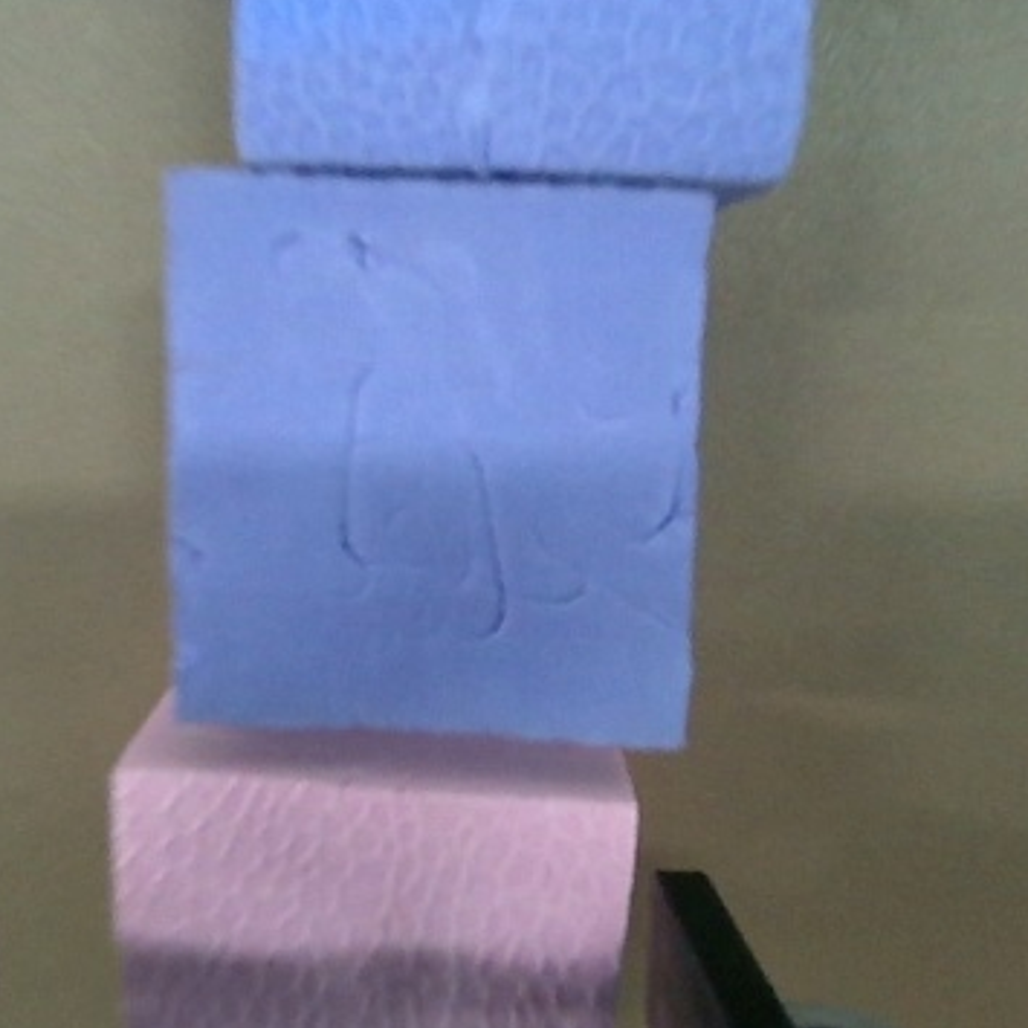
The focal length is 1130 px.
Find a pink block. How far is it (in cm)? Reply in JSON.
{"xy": [372, 965], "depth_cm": 13.7}
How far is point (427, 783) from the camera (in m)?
0.134
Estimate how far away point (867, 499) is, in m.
0.179
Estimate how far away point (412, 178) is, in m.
0.122
